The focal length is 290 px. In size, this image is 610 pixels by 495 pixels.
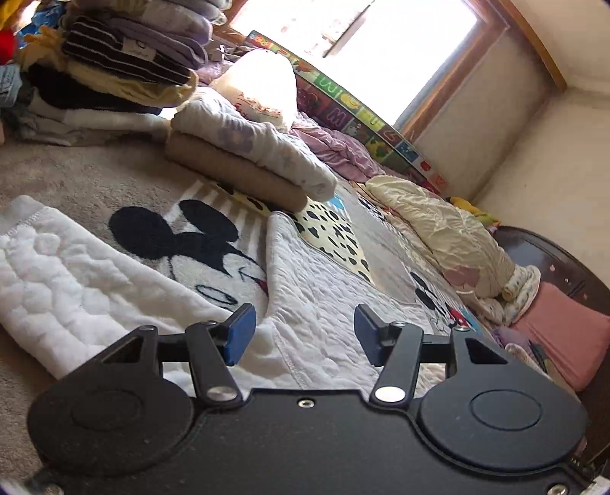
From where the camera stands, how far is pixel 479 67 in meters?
1.459

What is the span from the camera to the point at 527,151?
5.203 feet

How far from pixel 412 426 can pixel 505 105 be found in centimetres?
241.6

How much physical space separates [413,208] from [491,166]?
1286mm

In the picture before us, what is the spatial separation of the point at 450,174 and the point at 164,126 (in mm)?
2006

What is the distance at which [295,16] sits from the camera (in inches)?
54.99

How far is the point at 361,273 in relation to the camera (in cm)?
47.5

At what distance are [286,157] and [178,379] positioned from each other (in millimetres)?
355

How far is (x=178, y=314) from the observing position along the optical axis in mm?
161

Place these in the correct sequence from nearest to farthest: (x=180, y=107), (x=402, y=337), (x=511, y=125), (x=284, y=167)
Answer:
(x=402, y=337), (x=180, y=107), (x=284, y=167), (x=511, y=125)

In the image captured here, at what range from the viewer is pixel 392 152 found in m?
1.759

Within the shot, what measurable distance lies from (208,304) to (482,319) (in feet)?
3.397

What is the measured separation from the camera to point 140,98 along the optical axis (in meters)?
0.284

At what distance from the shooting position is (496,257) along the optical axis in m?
1.086

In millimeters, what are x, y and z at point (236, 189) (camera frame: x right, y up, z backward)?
(-106, 85, -417)

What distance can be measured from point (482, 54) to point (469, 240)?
1.526m

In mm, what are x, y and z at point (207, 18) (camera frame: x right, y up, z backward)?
(-145, 336, -300)

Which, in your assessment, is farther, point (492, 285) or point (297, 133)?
point (297, 133)

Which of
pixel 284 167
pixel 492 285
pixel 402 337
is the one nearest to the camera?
pixel 402 337

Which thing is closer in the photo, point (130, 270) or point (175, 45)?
point (130, 270)

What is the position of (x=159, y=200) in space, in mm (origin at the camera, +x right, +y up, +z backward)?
(-153, 47, -266)

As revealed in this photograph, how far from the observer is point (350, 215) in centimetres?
76.7

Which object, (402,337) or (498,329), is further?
(498,329)
